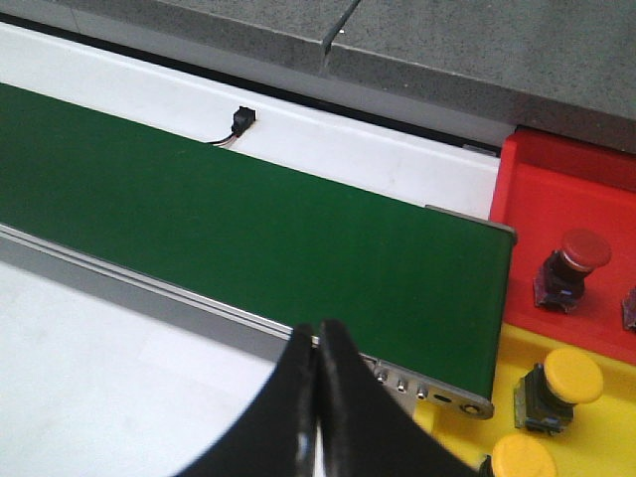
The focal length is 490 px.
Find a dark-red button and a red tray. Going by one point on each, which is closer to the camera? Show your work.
Dark-red button: pixel (581, 253), depth ≈ 38.5 cm
Red tray: pixel (537, 199), depth ≈ 52.6 cm
Compare the depths: 38.5 < 52.6
Closer: dark-red button
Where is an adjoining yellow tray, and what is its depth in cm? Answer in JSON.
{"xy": [462, 428], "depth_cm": 37.2}
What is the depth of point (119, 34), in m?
0.65
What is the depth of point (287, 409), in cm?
7.8
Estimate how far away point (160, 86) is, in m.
0.63
